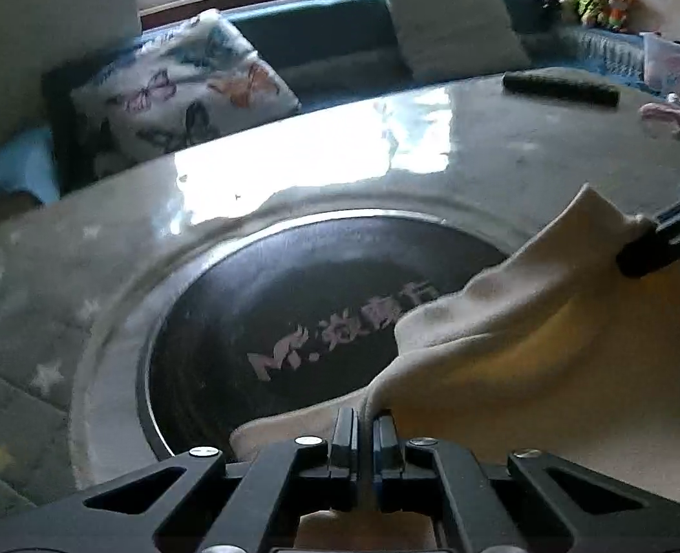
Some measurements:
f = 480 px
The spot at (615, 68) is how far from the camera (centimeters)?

177 cm.

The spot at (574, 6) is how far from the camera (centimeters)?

190 cm.

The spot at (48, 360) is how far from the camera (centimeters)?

26 cm.

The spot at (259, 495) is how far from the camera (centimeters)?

8 cm.

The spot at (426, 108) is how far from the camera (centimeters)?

53 cm.

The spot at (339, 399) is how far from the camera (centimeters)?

20 cm.

